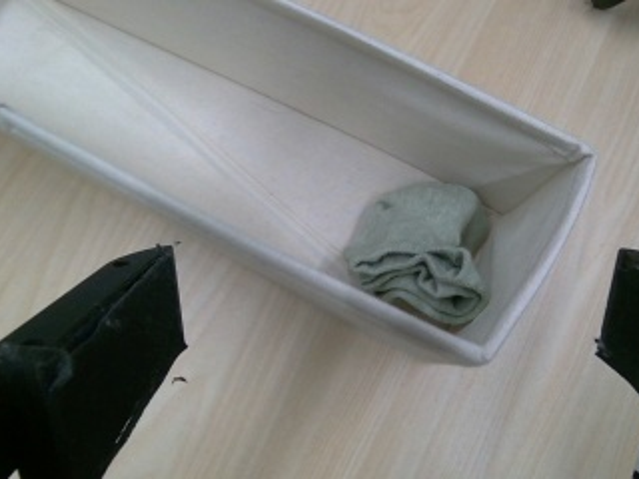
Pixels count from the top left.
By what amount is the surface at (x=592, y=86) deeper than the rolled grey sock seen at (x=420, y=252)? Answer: 3.0 inches
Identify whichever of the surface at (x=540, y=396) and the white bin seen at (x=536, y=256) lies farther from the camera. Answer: The surface at (x=540, y=396)
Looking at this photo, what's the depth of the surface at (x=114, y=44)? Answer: 12.2 inches
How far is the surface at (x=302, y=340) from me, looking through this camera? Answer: 10.2 inches
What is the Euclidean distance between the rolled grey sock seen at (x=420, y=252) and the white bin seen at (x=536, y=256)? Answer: 2.3 inches
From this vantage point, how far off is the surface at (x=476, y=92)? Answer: 7.0 inches
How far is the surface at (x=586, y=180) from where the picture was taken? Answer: 6.4 inches
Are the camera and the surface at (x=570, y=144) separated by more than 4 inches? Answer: Yes
